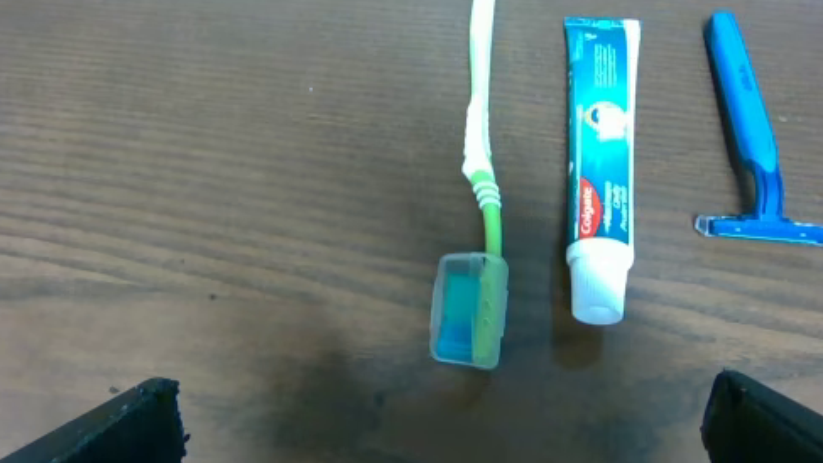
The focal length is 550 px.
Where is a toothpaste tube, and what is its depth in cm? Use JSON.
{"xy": [602, 39], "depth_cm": 23.3}
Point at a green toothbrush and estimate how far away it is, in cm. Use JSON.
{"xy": [474, 274], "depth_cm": 18.2}
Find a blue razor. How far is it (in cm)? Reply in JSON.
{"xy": [763, 225], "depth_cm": 19.3}
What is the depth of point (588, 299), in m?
0.174
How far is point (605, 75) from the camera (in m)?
0.220
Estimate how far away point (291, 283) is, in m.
0.195
